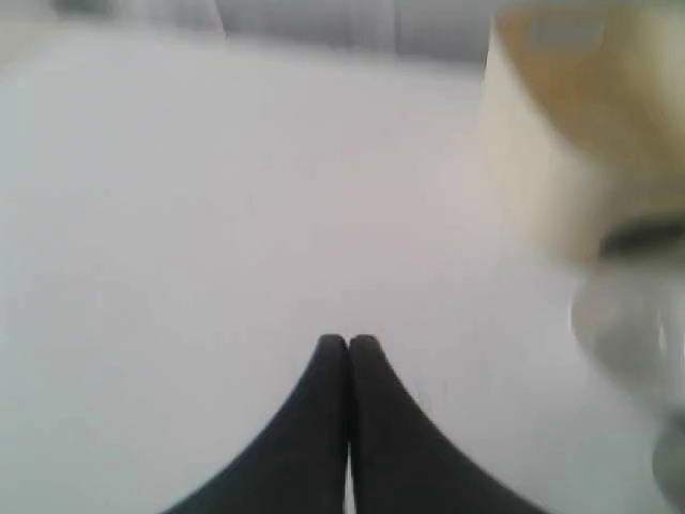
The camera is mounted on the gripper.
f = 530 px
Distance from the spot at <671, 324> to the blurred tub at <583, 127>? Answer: Around 21.2 cm.
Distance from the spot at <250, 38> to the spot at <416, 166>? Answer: Around 35.4 cm.
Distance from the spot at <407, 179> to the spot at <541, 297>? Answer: Around 17.7 cm.
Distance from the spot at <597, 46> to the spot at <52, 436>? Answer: Around 57.9 cm.
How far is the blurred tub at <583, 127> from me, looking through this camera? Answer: Looks like 53.7 cm.
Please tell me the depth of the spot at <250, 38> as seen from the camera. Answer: The spot at <250, 38> sits about 75.3 cm away.
